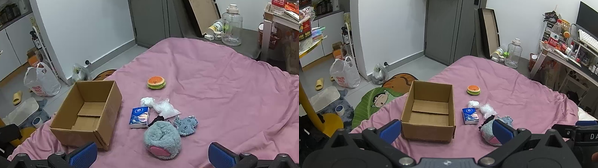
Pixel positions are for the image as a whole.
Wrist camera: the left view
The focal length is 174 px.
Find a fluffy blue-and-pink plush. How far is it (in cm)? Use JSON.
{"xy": [162, 143], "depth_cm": 37.1}
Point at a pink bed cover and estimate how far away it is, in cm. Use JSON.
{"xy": [240, 99], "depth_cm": 50.1}
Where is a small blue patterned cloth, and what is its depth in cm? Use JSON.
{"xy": [185, 125], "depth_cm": 44.4}
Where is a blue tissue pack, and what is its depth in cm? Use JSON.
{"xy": [140, 117], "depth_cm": 49.2}
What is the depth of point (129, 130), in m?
0.489
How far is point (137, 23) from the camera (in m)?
1.746
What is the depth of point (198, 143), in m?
0.412
